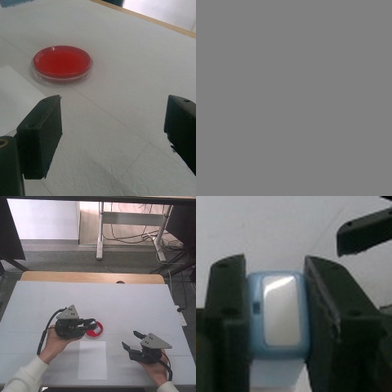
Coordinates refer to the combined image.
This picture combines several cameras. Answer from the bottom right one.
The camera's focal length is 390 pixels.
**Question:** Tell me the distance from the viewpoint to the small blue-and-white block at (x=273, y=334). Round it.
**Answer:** Around 4 in

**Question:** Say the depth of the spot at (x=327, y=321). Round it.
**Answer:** Around 4 in

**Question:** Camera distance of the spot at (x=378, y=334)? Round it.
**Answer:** Around 4 in

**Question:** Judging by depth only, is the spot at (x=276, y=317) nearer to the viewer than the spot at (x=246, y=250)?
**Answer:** Yes

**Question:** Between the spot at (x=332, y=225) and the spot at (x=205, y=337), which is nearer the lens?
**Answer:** The spot at (x=205, y=337)

